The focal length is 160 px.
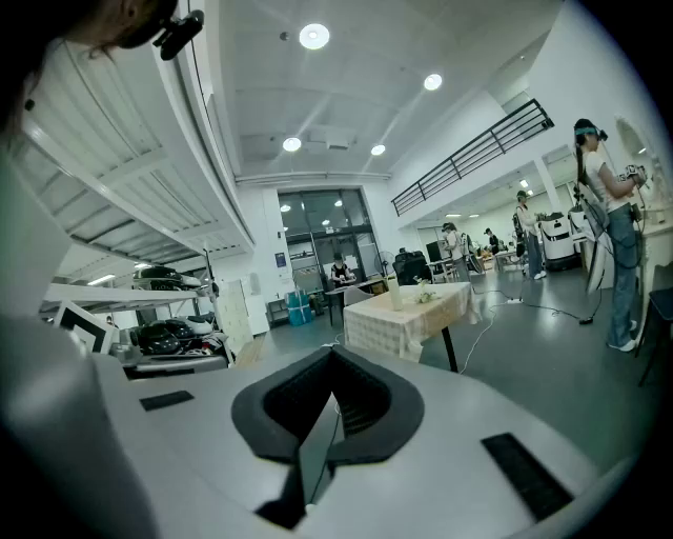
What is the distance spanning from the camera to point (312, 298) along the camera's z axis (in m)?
4.571

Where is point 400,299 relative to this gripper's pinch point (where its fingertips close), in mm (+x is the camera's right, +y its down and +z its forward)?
(388, 131, 756)

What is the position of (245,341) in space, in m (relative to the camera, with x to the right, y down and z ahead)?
(-2.394, 2.018, 3.765)

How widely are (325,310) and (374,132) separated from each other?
608.6 cm

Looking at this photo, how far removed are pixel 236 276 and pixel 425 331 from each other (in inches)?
195.04

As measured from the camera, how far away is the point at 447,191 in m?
4.080

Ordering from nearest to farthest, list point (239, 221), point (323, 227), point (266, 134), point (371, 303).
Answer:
point (371, 303), point (239, 221), point (266, 134), point (323, 227)

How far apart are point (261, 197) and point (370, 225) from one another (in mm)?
4304

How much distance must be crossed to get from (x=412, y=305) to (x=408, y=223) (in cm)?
601.7

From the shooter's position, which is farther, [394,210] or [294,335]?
[394,210]

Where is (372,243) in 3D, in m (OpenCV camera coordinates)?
(1.585, -0.962, 6.294)

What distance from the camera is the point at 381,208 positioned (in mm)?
6320

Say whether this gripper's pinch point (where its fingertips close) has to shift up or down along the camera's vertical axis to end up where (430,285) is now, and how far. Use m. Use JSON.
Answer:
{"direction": "down", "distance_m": 0.098}

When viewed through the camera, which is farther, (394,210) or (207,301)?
(394,210)

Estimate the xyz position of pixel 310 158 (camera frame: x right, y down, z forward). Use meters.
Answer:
(-0.802, -3.810, 4.889)

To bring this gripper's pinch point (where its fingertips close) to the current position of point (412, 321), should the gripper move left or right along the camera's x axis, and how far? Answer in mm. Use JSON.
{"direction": "right", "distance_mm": 374}

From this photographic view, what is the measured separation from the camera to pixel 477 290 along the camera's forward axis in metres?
2.658

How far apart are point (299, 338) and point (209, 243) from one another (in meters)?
3.343

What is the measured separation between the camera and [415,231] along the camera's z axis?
677.0 cm

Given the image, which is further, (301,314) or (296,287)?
(296,287)

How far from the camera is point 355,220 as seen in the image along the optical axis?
624.2 centimetres

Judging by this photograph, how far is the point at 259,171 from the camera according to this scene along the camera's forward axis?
181.61 inches

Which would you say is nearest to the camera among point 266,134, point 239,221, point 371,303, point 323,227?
point 371,303

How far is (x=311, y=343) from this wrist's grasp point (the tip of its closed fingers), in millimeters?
2805

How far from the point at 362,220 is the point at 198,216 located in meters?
5.543

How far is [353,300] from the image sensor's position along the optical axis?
2.165m

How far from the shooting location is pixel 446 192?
4.126m
